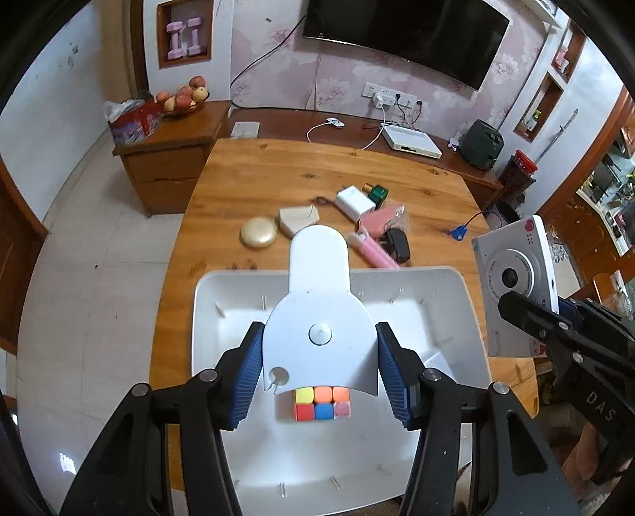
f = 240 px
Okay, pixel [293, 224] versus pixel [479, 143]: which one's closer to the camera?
pixel [293, 224]

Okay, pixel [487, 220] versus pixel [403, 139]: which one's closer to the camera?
pixel [403, 139]

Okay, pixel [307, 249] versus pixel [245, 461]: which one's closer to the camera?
pixel [307, 249]

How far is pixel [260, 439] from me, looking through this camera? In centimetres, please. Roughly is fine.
22

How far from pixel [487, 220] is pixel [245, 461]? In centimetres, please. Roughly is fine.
177

